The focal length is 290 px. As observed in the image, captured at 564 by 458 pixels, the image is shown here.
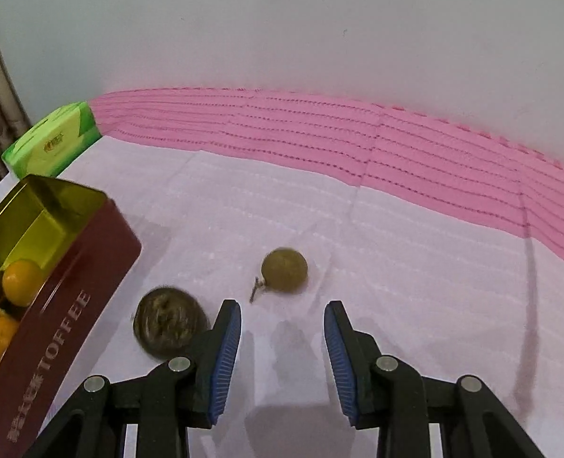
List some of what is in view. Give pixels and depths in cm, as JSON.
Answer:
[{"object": "pink mat", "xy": [378, 141], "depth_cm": 25.1}, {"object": "dark wrinkled fruit", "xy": [170, 321], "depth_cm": 13.5}, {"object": "tray", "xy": [62, 330], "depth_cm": 13.3}, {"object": "stem", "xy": [257, 286], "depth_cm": 17.0}]

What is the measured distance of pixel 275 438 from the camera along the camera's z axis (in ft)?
0.368

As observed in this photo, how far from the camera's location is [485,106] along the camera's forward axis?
236mm

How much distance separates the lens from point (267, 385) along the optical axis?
0.130 meters

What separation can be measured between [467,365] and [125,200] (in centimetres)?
28.7

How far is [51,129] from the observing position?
0.264 meters

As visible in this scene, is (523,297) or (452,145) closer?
(523,297)

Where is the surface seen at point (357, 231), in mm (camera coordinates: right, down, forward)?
(50, 2, 188)

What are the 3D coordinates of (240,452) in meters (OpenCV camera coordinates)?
(-0.020, 0.106, 0.108)

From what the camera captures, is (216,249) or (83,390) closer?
(83,390)

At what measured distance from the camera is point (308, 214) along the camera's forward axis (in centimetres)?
20.3

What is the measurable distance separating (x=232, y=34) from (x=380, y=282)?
33.8 centimetres

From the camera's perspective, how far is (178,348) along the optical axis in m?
0.132

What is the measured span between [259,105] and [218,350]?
298 mm

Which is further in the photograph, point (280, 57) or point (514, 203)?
point (280, 57)

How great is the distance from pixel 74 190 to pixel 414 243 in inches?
10.07

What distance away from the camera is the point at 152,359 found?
143 mm

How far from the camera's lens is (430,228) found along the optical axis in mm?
184
